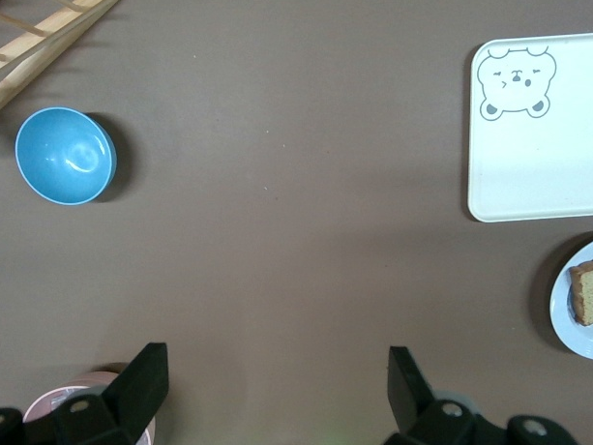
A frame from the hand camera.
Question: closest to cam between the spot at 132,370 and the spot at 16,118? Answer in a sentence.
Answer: The nearer to the camera, of the spot at 132,370 and the spot at 16,118, is the spot at 132,370.

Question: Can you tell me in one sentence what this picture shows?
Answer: Seen from above, a brownish-grey surface holds tableware and a partly visible piece of bread or cake, with a wooden rack at the top left and two black gripper fingers at the bottom.

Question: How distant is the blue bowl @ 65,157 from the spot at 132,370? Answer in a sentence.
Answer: The spot at 132,370 and the blue bowl @ 65,157 are 0.552m apart.

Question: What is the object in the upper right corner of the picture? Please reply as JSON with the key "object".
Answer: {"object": "white tray with a cartoon bear drawing"}

